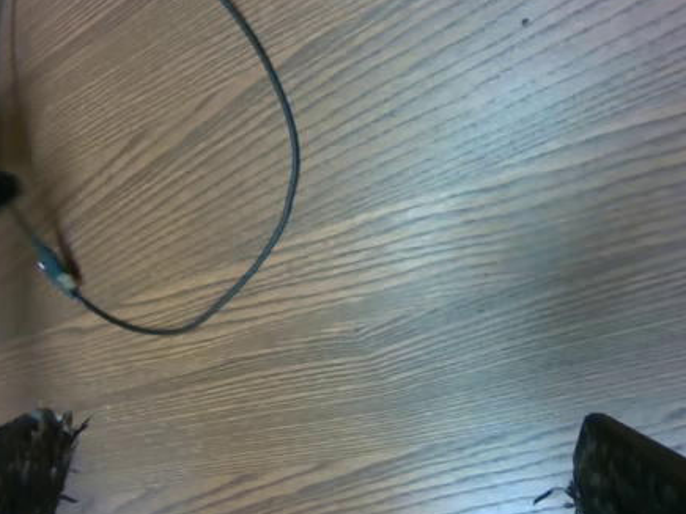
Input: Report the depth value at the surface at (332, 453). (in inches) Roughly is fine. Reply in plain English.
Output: Its depth is about 15 inches.
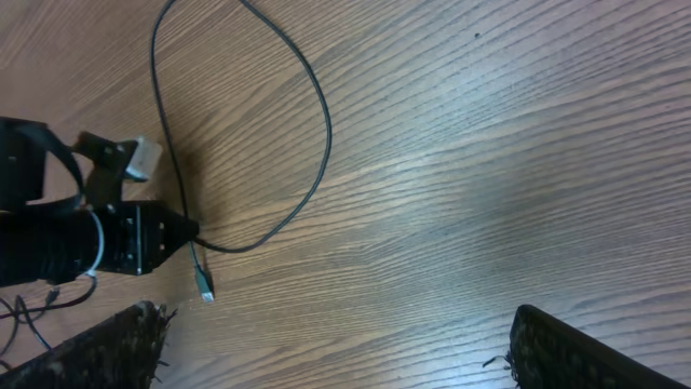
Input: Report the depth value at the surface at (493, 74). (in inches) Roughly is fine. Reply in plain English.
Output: Its depth is about 11 inches.
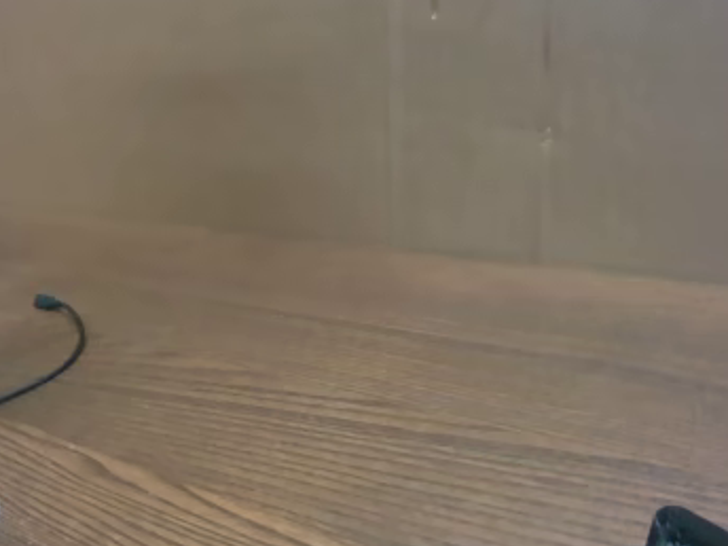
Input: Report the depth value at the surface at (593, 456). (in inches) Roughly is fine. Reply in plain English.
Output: Its depth is about 16 inches.
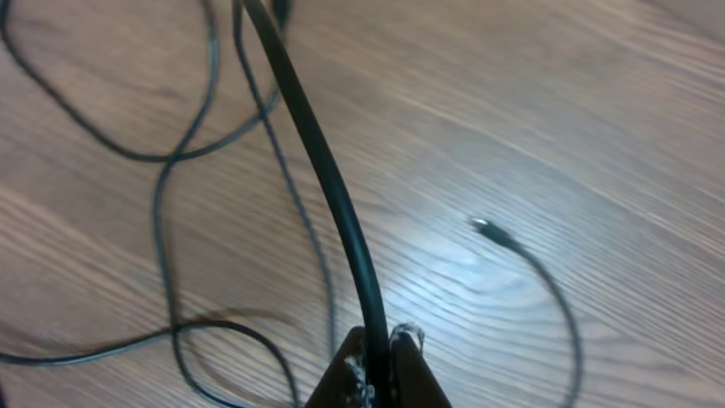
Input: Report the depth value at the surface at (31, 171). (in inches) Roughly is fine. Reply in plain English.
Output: Its depth is about 13 inches.
